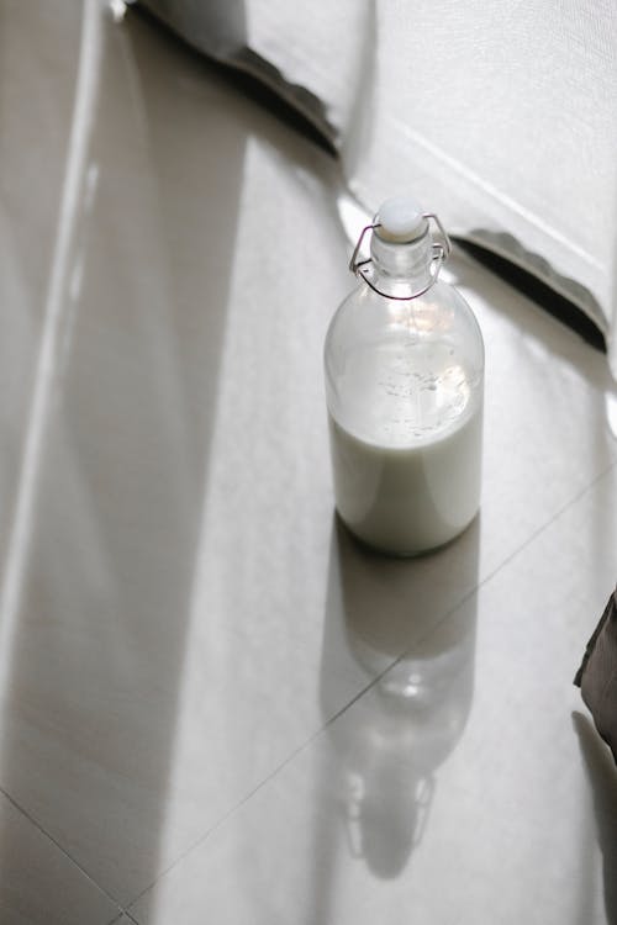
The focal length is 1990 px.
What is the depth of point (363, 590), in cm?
132.8
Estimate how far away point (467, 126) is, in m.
1.403
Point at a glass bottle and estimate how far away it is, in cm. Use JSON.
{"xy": [404, 391], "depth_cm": 123.9}
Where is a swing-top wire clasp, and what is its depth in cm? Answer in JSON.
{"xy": [434, 260], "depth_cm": 125.7}
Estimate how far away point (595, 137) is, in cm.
130.3
